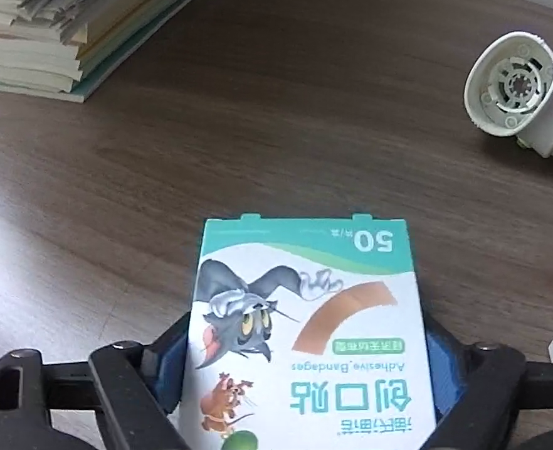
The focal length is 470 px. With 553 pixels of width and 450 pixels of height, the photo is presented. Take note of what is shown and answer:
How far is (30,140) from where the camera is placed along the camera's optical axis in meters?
0.24

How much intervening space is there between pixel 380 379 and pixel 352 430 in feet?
0.05

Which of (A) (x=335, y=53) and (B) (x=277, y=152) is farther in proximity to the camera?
(A) (x=335, y=53)

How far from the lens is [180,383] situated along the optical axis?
0.12m

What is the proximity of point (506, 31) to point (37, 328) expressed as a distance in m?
0.36

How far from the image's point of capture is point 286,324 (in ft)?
0.42

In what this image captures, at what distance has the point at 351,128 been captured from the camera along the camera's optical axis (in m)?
0.23

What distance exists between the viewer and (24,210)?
0.21 meters

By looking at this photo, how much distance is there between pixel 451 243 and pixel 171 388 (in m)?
0.13

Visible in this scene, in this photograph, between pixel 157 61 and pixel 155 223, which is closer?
pixel 155 223

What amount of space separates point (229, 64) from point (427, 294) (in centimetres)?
18.8

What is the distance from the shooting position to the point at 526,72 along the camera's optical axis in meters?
0.19

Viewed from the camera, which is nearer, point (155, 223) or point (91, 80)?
point (155, 223)

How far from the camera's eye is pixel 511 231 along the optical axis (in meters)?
0.19

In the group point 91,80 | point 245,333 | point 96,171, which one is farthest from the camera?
point 91,80

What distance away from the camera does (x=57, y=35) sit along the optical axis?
0.22 metres

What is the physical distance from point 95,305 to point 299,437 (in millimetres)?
105

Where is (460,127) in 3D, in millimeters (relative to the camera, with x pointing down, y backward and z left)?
(-52, -233, -98)

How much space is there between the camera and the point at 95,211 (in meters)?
0.21

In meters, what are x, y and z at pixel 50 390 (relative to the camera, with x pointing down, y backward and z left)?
(0.037, -0.091, 0.051)

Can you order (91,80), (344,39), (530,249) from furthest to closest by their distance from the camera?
(344,39), (91,80), (530,249)

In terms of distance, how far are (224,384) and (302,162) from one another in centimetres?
12.8

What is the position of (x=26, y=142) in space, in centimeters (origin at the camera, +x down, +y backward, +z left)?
(-4.7, -24.5, 14.8)
